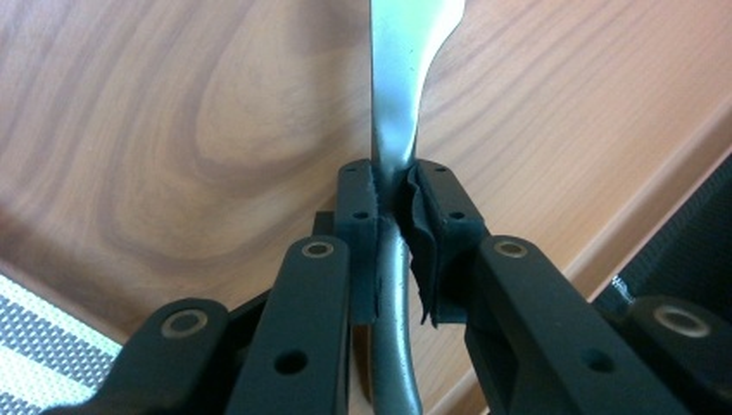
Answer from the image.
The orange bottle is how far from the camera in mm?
I can't tell, because I don't see any orange bottle.

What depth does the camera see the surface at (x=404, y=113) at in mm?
Close to 97 millimeters.

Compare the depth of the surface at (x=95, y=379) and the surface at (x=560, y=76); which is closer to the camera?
That would be the surface at (x=95, y=379).

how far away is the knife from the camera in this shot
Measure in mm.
96 millimeters or so.

